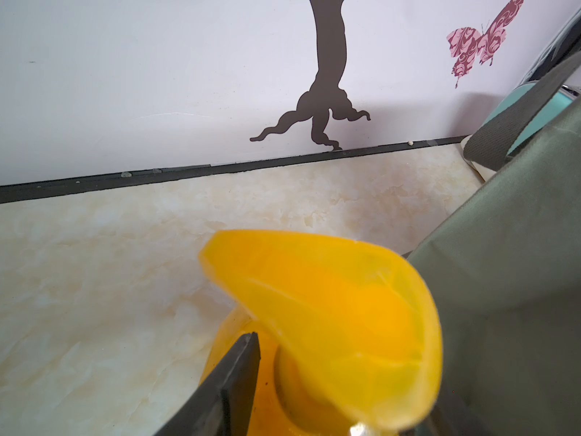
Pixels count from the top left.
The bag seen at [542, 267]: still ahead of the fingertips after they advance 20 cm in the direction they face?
No.
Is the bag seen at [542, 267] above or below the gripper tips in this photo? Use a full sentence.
The bag seen at [542, 267] appears above the gripper tips in the photo.
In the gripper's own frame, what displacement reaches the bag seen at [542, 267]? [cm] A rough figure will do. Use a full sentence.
Shift 17 cm to the right, 3 cm down and 8 cm forward.
